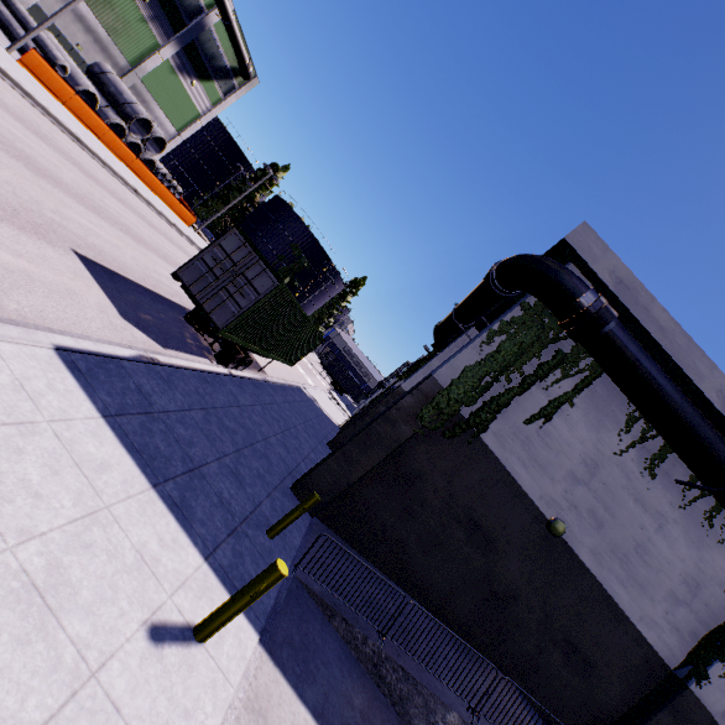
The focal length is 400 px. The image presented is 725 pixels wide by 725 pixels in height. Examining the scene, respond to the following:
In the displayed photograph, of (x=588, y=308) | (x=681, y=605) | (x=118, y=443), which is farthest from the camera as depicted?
(x=681, y=605)

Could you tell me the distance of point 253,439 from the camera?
1076cm

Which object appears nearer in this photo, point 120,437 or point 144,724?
point 144,724

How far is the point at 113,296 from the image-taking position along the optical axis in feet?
32.4

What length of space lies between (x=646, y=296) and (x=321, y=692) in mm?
11369

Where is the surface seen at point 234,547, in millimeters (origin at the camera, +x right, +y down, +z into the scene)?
(-2047, 2948, 6293)

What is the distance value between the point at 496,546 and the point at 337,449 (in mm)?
5108

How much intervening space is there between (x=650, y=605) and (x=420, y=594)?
20.1ft

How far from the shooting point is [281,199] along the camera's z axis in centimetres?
6011

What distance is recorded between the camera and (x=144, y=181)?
98.3ft

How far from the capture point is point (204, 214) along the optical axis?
58.1 m

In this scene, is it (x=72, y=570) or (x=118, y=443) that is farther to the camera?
(x=118, y=443)

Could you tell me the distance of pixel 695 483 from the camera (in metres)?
11.0

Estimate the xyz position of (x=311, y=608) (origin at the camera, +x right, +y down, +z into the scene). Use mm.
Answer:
(-940, 4469, 7219)

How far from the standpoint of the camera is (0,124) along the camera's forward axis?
11.4 m

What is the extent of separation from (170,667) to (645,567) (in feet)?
39.6

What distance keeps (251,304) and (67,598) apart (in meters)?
8.54

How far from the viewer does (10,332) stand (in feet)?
16.7

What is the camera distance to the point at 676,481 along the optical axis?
11.0 m

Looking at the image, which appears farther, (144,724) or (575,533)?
(575,533)

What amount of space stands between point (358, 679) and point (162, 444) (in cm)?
529

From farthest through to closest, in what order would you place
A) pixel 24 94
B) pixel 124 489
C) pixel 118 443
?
pixel 24 94 → pixel 118 443 → pixel 124 489

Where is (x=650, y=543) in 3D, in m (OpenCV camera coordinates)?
(7.78, 4.91, 10.91)
